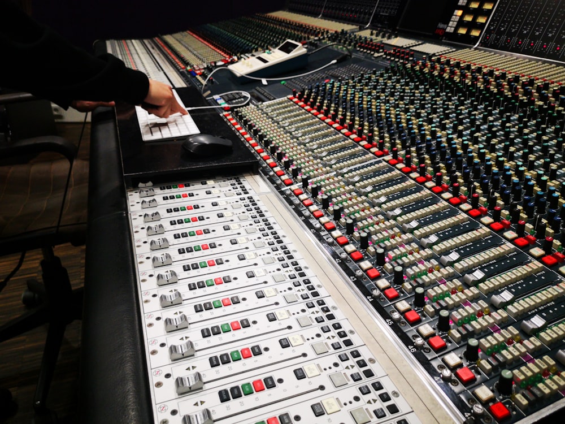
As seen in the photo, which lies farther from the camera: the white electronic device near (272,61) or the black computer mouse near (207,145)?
Looks like the white electronic device.
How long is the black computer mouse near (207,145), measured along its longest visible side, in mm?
102 mm, roughly.
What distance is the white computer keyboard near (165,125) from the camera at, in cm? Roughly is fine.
142 cm from the camera.
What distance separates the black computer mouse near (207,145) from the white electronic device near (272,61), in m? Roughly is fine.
The distance is about 0.58 m.
